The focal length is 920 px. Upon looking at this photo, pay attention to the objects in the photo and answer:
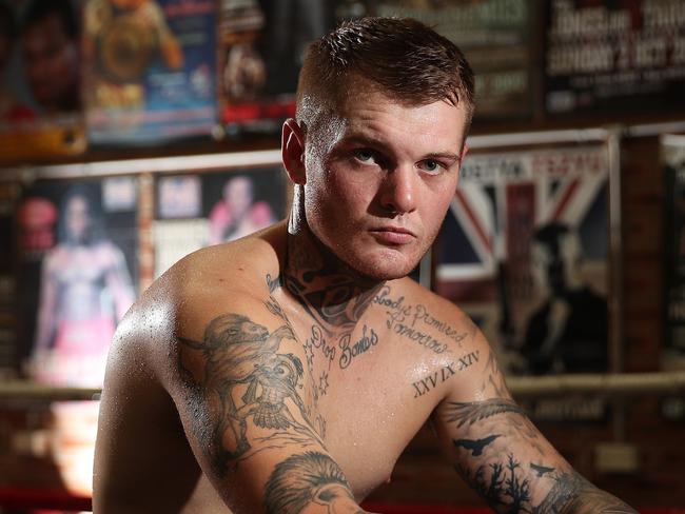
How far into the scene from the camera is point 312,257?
58.4 inches

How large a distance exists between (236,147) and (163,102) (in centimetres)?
45

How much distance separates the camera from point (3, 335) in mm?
4453

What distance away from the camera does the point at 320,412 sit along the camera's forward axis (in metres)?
1.48

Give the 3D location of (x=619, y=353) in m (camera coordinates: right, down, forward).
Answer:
(1.07, 0.37, 3.58)

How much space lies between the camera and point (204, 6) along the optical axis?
4.22 metres

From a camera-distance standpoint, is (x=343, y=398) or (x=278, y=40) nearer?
(x=343, y=398)

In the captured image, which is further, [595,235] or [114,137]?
[114,137]

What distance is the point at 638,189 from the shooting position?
3621mm

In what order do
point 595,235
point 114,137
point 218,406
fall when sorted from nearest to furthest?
point 218,406 < point 595,235 < point 114,137

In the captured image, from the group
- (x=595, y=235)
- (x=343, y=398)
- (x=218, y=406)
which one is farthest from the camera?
(x=595, y=235)

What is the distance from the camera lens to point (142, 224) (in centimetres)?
423

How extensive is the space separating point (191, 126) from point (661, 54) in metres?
2.02

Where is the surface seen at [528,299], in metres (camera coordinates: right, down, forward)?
(0.74, 0.17, 3.67)

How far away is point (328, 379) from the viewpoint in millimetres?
1503

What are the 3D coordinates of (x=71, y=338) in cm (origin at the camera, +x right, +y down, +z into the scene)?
(-128, 38, 433)

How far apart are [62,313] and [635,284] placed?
2.59 metres

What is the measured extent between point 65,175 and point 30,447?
4.34 feet

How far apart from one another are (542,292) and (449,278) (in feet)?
1.23

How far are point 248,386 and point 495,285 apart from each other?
104 inches

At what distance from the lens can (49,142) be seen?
4.45m

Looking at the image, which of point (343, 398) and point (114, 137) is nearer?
point (343, 398)

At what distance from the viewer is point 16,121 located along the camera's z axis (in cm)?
457
